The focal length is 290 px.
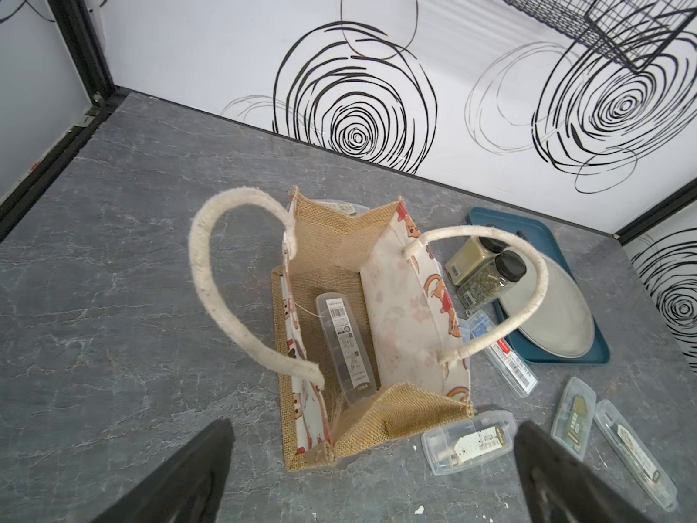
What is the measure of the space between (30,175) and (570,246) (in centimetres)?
96.8

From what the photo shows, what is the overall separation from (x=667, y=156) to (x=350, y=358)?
2.590ft

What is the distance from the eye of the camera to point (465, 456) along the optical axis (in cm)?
32.5

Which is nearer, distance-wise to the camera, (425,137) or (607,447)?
(607,447)

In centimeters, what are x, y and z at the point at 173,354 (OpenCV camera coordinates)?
(-18.3, 9.2, 32.6)

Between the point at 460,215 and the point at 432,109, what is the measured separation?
0.200m

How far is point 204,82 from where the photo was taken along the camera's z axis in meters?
0.535

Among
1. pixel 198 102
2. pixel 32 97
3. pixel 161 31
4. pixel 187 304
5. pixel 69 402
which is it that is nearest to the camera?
pixel 69 402

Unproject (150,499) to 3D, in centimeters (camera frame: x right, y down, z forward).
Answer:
(-4.2, 4.7, 6.5)

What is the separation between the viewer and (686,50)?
0.436 meters

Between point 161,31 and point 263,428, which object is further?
point 161,31

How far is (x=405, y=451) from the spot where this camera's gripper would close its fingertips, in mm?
287

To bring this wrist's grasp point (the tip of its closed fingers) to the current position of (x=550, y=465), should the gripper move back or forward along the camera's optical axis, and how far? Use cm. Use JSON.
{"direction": "back", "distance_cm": 2.4}

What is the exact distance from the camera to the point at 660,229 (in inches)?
26.44

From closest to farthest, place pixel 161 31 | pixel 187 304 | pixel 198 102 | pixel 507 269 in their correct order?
pixel 187 304 < pixel 507 269 < pixel 161 31 < pixel 198 102

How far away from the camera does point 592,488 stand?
0.196 feet

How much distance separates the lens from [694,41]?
427mm

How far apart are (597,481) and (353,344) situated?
0.298m

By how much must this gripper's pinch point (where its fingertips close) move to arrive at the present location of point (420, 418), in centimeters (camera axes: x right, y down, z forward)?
(5.3, 7.2, 14.6)

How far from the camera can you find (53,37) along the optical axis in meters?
0.447

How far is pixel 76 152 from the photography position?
439 mm

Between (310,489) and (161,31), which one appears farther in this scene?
(161,31)

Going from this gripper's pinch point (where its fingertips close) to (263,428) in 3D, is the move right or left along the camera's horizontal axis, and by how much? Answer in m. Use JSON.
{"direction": "left", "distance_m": 0.094}

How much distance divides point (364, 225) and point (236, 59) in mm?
394

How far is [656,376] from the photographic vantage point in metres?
0.495

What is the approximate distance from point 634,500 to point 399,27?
2.402 ft

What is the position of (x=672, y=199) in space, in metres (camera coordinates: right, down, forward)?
(0.782, -0.141, 0.639)
